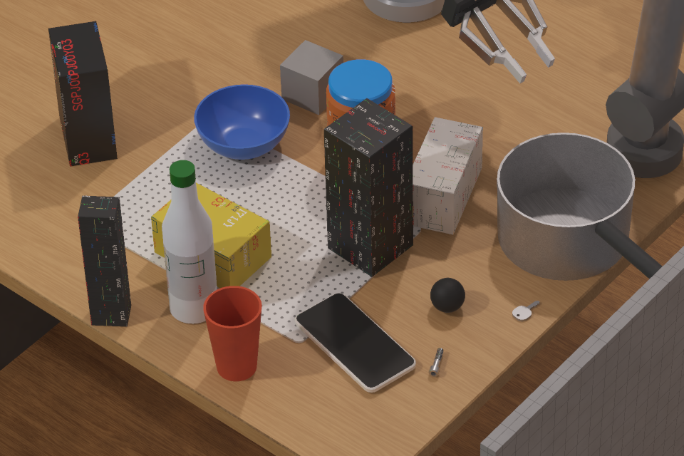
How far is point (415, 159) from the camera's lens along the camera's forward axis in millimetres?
3336

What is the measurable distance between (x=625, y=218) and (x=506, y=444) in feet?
1.79

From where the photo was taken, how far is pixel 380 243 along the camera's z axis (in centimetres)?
326.5

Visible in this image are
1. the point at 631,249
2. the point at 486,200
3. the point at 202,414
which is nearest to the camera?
the point at 631,249

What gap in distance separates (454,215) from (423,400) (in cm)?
28.7

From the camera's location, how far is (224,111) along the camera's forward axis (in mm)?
3488

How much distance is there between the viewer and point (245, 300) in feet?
10.33

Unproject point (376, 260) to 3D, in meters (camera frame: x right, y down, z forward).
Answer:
(0.043, 0.040, 3.277)

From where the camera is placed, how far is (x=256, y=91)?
11.427 feet

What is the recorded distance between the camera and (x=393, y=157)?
3.19 m

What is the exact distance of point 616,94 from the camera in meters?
3.35

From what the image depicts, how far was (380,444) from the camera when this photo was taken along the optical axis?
10.159 ft

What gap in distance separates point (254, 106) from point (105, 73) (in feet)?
0.76

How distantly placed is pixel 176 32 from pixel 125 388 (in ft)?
2.88

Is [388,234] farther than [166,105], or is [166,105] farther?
[166,105]

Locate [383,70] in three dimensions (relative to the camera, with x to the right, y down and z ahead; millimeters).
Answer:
(53, -199, 3355)
